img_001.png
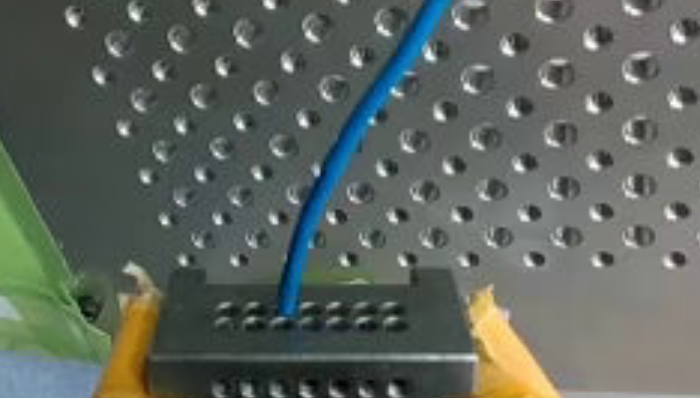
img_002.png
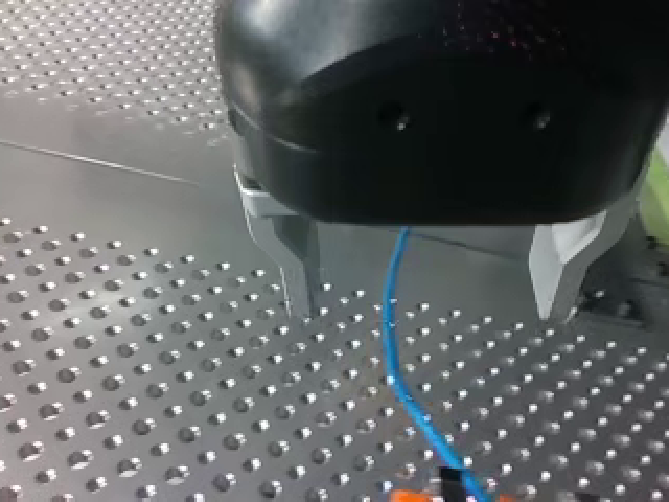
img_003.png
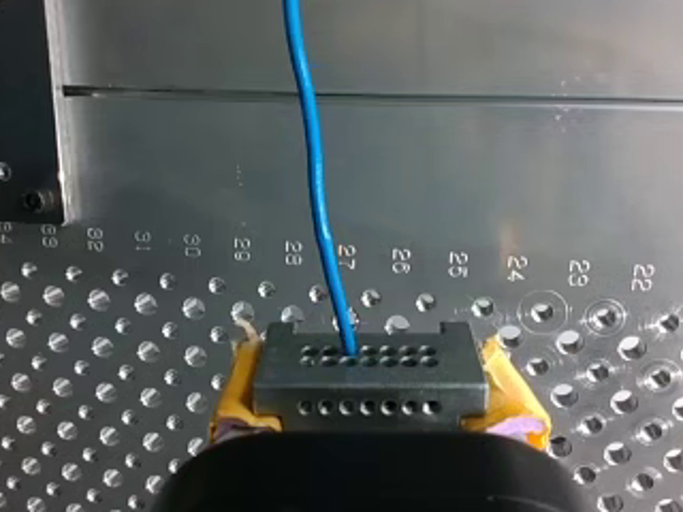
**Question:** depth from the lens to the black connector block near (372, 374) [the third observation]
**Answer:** Somewhere near 0.117 m.

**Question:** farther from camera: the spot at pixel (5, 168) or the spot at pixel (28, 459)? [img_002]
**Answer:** The spot at pixel (5, 168), by depth.

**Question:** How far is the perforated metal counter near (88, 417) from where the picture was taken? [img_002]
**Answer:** The depth is 0.288 m.

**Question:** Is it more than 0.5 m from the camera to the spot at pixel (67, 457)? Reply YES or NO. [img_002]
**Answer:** NO

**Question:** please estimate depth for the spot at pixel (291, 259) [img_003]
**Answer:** It's roughly 0.237 m from the lens.

